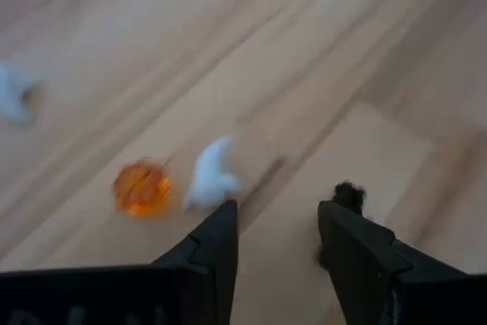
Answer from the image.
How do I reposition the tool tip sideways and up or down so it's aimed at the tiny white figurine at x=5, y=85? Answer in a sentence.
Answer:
Aligning the claw with the tiny white figurine at x=5, y=85 in the gripper's frame takes 13.6 cm to the left and 4.4 cm up.
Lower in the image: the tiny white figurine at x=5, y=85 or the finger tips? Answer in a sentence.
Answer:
In the image, the finger tips appear lower than the tiny white figurine at x=5, y=85.
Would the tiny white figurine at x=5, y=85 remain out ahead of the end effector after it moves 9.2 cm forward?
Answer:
no
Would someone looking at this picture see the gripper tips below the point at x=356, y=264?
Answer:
No.
